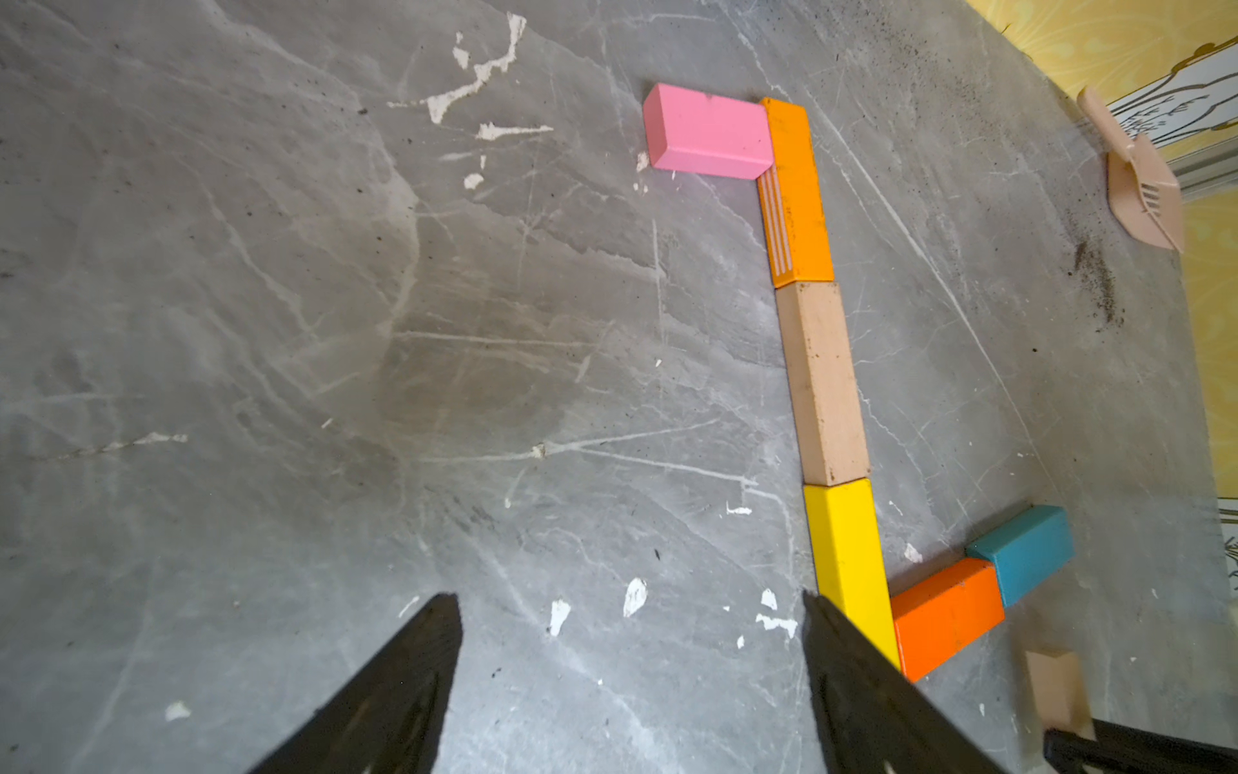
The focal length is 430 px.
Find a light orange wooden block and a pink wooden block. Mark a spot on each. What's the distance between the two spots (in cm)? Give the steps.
Light orange wooden block: pixel (814, 342), depth ≈ 20.1 cm
Pink wooden block: pixel (707, 133), depth ≈ 19.0 cm
Offset in the image plane ≈ 10.0 cm
Depth offset = 20.1 - 19.0 = 1.1 cm
Straight-line distance = √(offset in the image plane² + depth offset²) = √(10.0² + 1.1²) = 10.1 cm
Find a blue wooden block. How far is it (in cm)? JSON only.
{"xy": [1029, 546], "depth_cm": 25.5}
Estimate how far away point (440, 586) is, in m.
0.14
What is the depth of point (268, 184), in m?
0.13
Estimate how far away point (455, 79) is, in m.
0.16
